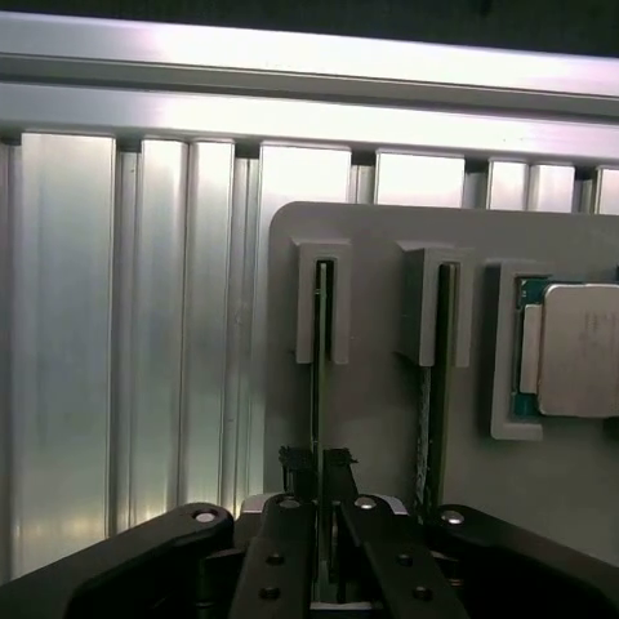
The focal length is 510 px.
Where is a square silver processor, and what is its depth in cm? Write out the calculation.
Pixel: (592, 347)
Edges: (593, 416), (602, 284)
Size in pixels = sqrt((602 - 593)**2 + (416 - 284)**2) = 132 px
Physical size ~ 4.3 cm
Distance from the camera = focal length * physical size / size in pixels = 510 * 4.3 / 132 = 16.6 cm
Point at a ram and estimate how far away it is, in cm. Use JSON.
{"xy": [323, 387], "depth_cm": 14.9}
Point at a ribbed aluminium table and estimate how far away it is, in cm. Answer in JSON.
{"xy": [68, 360], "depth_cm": 17.6}
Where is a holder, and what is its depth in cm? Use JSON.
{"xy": [426, 310], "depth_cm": 15.1}
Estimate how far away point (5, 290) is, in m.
0.17
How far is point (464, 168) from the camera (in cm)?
18.0
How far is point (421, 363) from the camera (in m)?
0.15
